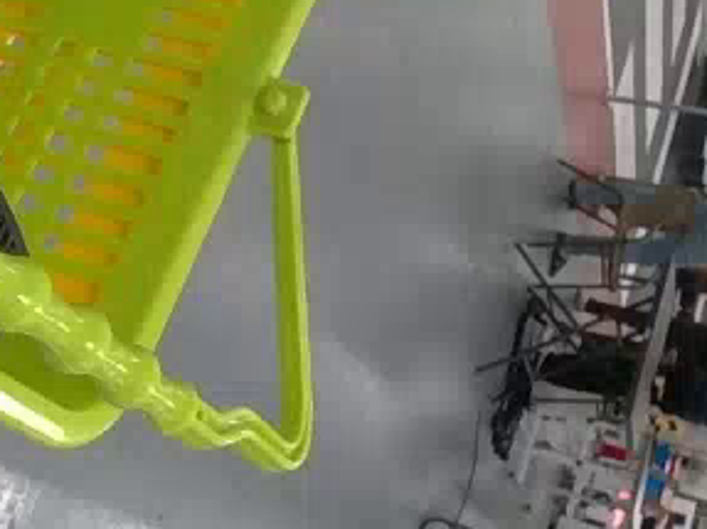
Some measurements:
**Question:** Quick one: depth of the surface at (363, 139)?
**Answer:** ~2.81m

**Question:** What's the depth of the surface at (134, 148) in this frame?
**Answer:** ~0.33m

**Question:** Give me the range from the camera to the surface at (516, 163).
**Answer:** ~4.50m

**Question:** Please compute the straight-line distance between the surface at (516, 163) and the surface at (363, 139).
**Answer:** ~1.83m

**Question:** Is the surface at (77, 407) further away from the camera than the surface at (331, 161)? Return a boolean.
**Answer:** false

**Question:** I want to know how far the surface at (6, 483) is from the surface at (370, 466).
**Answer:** ~1.94m

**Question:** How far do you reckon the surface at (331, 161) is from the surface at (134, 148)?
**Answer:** ~2.32m

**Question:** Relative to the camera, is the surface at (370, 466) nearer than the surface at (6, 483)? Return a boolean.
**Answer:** false

